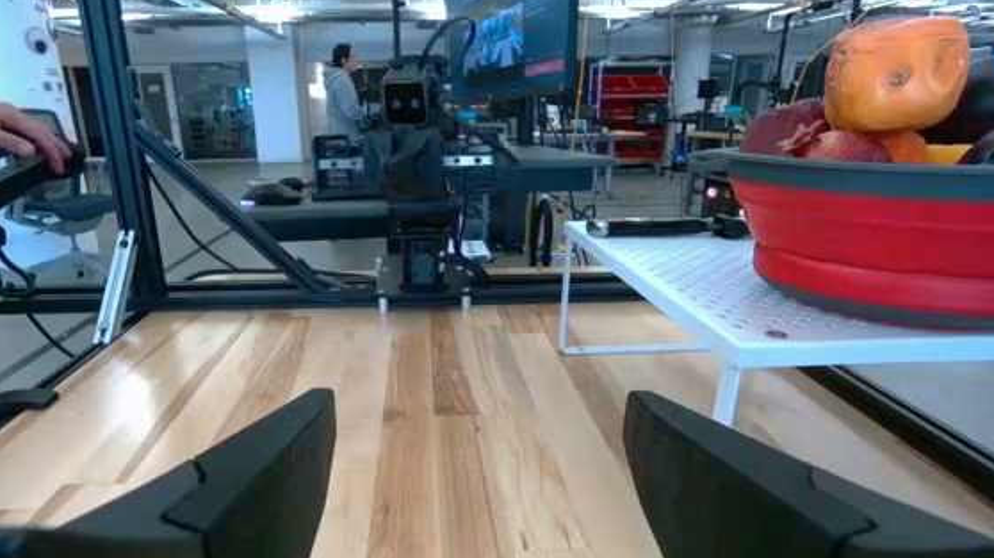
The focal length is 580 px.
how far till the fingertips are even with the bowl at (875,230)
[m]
0.174 metres
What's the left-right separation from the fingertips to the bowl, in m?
right 0.202 metres
